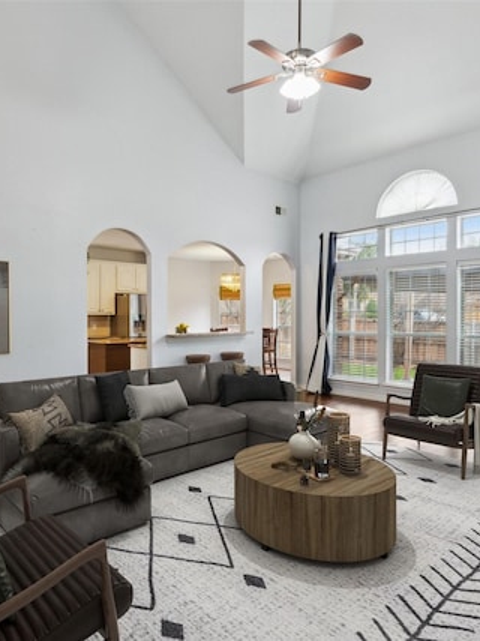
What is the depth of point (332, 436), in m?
2.955
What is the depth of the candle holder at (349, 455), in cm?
273.2
